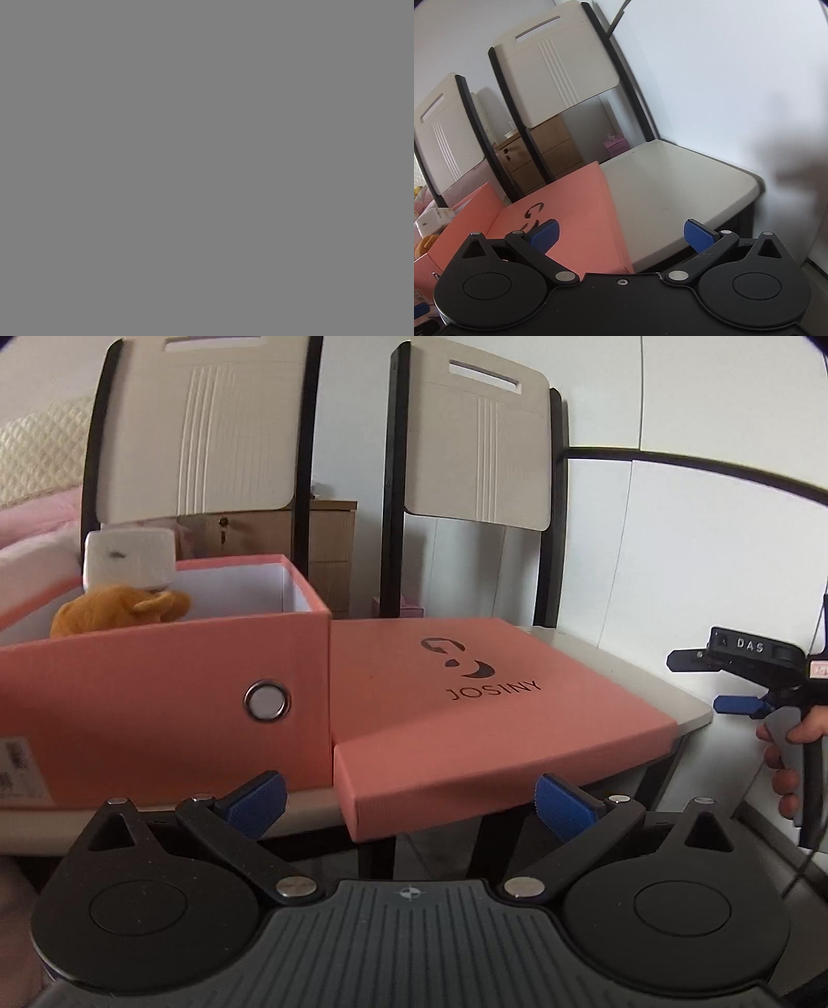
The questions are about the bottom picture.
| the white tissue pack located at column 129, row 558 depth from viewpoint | 25.1 cm |
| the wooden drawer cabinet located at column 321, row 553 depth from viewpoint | 95.3 cm |
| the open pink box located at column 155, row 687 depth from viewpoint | 17.2 cm |
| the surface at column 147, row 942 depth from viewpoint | 3.8 cm |
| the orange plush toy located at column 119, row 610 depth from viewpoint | 20.2 cm |
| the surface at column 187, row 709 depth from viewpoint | 18.5 cm |
